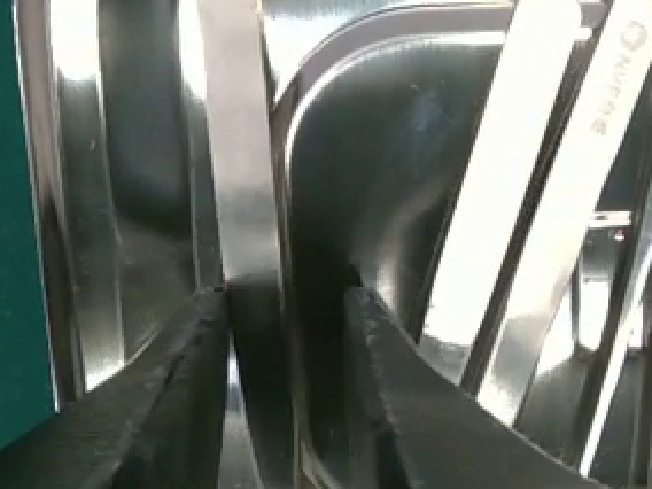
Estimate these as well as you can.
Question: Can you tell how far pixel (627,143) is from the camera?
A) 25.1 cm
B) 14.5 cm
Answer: B

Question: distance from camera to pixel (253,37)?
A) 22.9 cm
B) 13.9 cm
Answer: B

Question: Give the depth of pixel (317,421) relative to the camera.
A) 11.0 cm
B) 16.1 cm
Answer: B

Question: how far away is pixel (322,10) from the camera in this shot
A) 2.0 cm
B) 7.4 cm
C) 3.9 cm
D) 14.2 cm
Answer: D

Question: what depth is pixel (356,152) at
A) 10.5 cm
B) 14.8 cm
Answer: B

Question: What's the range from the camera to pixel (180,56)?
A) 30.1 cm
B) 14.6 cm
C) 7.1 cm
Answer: B

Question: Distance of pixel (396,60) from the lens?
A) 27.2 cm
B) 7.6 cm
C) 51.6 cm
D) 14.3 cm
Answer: D

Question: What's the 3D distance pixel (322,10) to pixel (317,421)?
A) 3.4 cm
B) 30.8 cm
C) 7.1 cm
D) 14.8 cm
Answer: C

